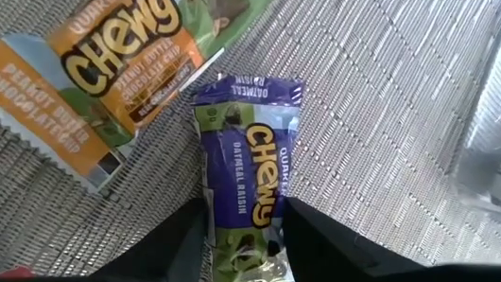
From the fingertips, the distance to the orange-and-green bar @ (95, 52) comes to 2.7 in.
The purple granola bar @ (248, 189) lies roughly 0.9 in from the fingertips.
